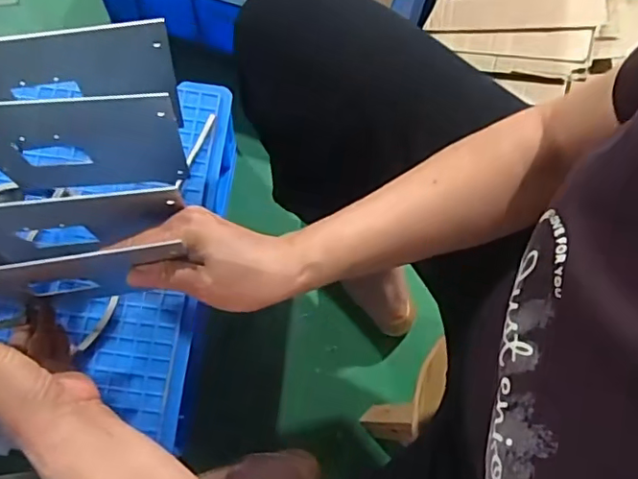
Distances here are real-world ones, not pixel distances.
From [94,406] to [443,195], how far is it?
0.275m

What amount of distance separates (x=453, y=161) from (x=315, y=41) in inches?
7.74

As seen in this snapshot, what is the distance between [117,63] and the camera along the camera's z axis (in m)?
0.407

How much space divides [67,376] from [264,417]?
45.3 centimetres

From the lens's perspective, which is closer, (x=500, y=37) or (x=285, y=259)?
(x=285, y=259)

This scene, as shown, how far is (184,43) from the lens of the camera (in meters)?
0.896

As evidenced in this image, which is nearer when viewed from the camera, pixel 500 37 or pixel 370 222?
pixel 370 222

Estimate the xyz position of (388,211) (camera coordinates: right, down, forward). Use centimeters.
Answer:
(4.8, -1.9, 39.1)

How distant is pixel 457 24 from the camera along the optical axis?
0.883 m

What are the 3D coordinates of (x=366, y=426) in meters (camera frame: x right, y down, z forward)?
(0.065, 0.257, 0.772)

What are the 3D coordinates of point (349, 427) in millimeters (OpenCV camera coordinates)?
(43, 269, 802)

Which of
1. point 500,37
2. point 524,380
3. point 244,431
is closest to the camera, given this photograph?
point 524,380

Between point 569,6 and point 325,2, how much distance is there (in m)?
0.544

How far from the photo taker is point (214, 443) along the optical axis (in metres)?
0.740

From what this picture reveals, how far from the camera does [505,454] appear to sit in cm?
25.1

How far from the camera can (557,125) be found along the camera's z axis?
38.4cm

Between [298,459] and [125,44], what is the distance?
544mm

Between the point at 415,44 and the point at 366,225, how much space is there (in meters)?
0.215

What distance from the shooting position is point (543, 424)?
0.239 metres

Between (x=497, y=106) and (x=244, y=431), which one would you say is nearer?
(x=497, y=106)

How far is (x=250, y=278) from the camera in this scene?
36.5 cm

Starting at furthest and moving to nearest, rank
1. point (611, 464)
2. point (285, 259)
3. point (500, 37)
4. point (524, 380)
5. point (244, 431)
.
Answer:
1. point (500, 37)
2. point (244, 431)
3. point (285, 259)
4. point (524, 380)
5. point (611, 464)

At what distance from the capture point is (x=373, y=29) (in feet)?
1.665
